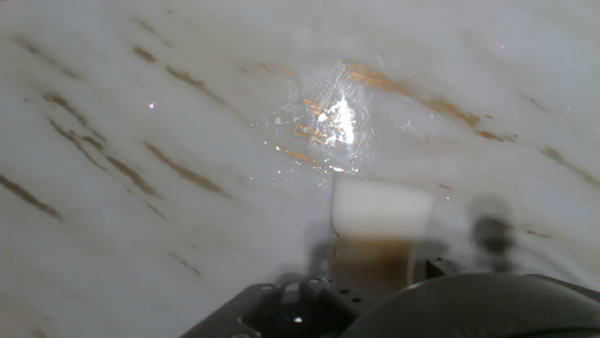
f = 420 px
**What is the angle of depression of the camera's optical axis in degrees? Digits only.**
86

